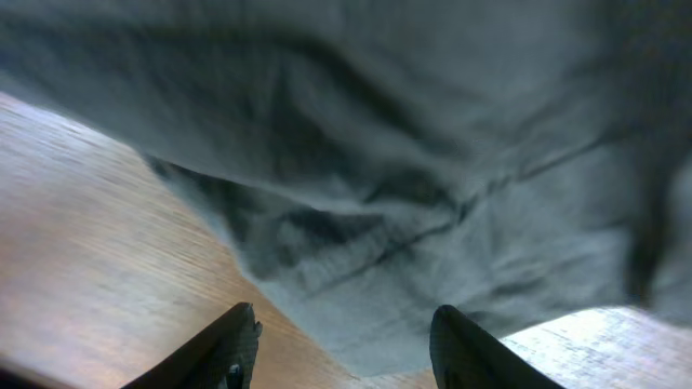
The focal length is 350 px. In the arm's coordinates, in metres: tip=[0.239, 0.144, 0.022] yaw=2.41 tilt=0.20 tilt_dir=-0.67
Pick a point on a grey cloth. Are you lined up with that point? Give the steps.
Grey cloth: at (357, 195)
Spot straight below the gripper: (361, 255)
Offset right in the image ~ -0.001 m
Offset up in the image ~ 0.023 m
Image right, in the arm's axes = (cos(yaw), sin(yaw)) = (cos(2.41), sin(2.41)) = (-0.744, 0.668)
Image up, in the arm's axes = (-sin(yaw), cos(yaw)) = (-0.668, -0.744)
Move = offset right * image right + offset up * image up = -0.001 * (-0.744, 0.668) + 0.023 * (-0.668, -0.744) = (-0.015, -0.018) m
Target = tip + move = (0.239, 0.144) + (-0.015, -0.018) = (0.224, 0.126) m
Length of the move = sqrt((-0.015)**2 + (-0.018)**2) = 0.023 m
Lined up (within 0.02 m)? 0.023 >= 0.02, so no
